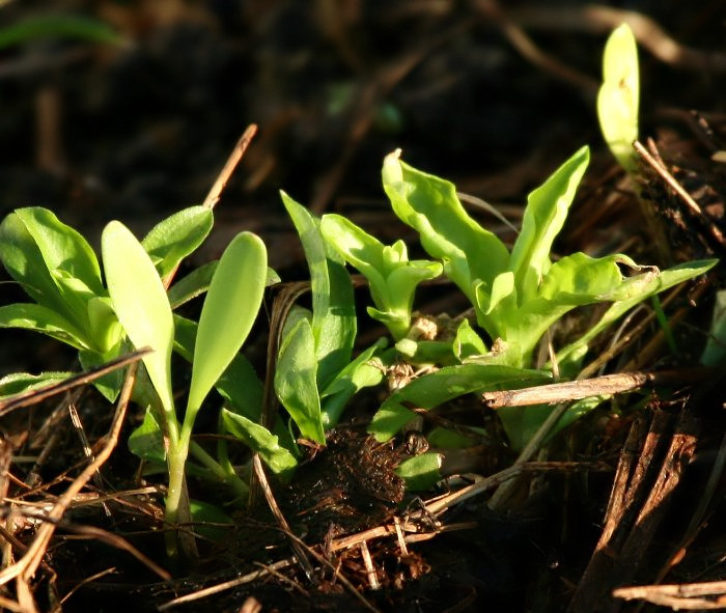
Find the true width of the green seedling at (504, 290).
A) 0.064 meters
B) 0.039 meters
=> A
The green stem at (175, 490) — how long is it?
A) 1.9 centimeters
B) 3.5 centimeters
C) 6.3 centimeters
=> A
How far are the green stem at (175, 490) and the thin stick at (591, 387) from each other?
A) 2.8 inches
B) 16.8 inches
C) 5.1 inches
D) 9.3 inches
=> A
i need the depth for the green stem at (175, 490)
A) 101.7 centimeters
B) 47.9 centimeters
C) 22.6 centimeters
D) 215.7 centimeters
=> C
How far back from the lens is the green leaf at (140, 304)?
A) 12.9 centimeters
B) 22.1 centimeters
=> B
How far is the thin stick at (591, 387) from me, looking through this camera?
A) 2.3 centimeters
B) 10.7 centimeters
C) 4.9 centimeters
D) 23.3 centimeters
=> D
